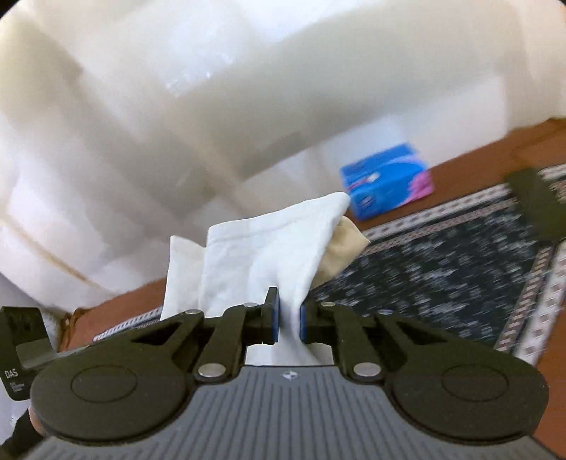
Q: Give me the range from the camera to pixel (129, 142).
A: 14.8 inches
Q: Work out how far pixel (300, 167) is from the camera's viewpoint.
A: 17.4 inches
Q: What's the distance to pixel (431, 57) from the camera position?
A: 11.7 inches
